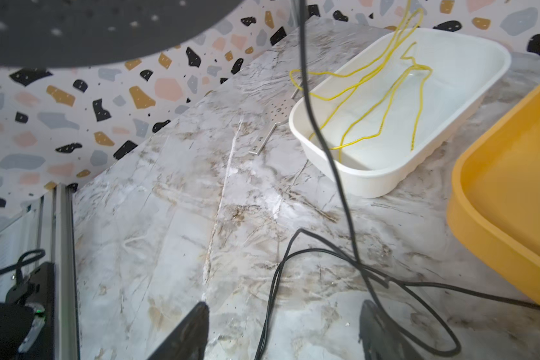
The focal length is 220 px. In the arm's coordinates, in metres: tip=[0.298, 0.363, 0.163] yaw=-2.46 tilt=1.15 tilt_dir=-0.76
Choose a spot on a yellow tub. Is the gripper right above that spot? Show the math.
Yellow tub: at (523, 209)
Where the gripper would land: (325, 342)
Offset right in the picture ≈ 0.206 m
Offset up in the picture ≈ 0.093 m
Picture right, in the arm's axes = (cos(yaw), sin(yaw)) = (cos(-2.46), sin(-2.46)) = (-0.777, -0.630)
Picture up, in the arm's axes = (-sin(yaw), cos(yaw)) = (0.630, -0.777)
Move = offset right · picture right + offset up · picture up = 0.206 · (-0.777, -0.630) + 0.093 · (0.630, -0.777) = (-0.101, -0.202) m
New position = tip + move = (0.298, 0.363) + (-0.101, -0.202) = (0.197, 0.161) m
Length of the move = √((-0.101)² + (-0.202)²) = 0.226 m
Lined up (within 0.02 m)? 0.226 ≥ 0.02, so no
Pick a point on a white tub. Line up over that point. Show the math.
White tub: at (469, 62)
Where the gripper would land: (325, 342)
Offset right in the picture ≈ 0.227 m
Offset up in the picture ≈ 0.269 m
Picture right, in the arm's axes = (cos(yaw), sin(yaw)) = (cos(-2.46), sin(-2.46)) = (-0.777, -0.630)
Picture up, in the arm's axes = (-sin(yaw), cos(yaw)) = (0.630, -0.777)
Move = offset right · picture right + offset up · picture up = 0.227 · (-0.777, -0.630) + 0.269 · (0.630, -0.777) = (-0.007, -0.352) m
New position = tip + move = (0.298, 0.363) + (-0.007, -0.352) = (0.291, 0.011) m
Length of the move = √((-0.007)² + (-0.352)²) = 0.352 m
Already lined up (within 0.02 m)? 0.352 ≥ 0.02, so no
